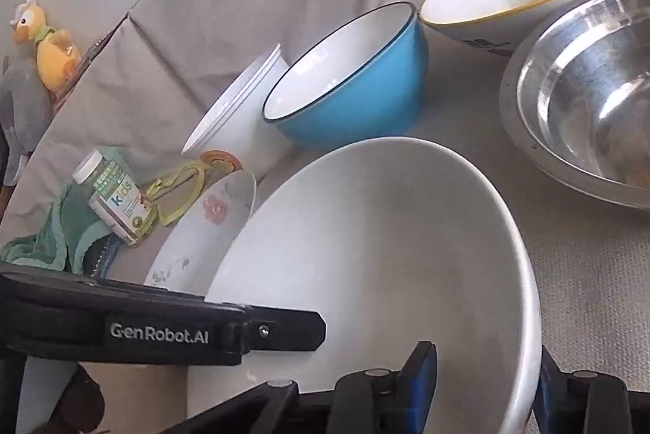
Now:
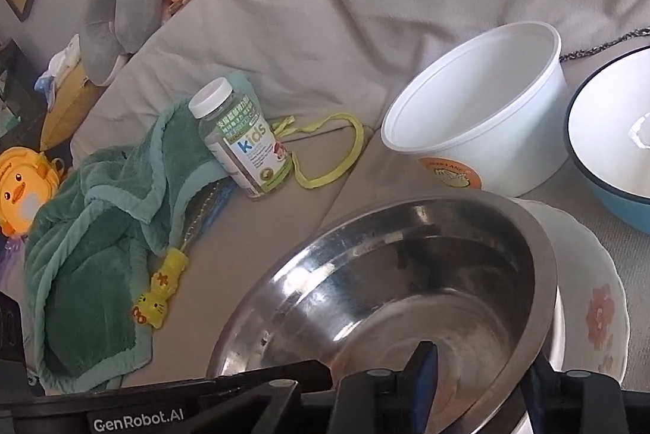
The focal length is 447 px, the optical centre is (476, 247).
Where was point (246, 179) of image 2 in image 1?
[122, 229]
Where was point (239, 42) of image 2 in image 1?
[109, 122]
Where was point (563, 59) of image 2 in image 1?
hidden
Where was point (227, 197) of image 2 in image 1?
[114, 251]
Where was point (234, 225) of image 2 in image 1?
[120, 270]
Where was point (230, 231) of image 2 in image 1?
[117, 275]
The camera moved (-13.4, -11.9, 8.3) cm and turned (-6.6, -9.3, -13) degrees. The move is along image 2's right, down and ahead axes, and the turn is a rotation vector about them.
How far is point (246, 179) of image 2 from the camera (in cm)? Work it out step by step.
In image 1: (122, 229)
Lens distortion: too large to triangulate
Estimated depth ~ 51.5 cm
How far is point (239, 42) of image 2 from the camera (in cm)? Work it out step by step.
In image 1: (109, 122)
Lens distortion: too large to triangulate
Estimated depth ~ 54.8 cm
